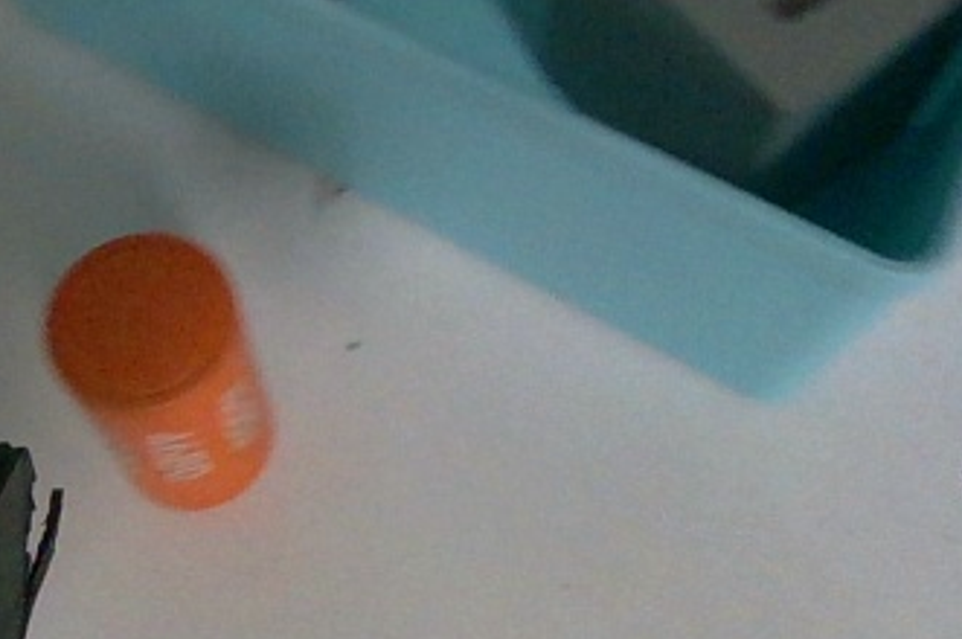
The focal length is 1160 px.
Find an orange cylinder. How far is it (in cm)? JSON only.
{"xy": [143, 326], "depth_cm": 27.0}
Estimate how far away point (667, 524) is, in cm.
32.3
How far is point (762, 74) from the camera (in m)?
0.30
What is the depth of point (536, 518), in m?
0.33
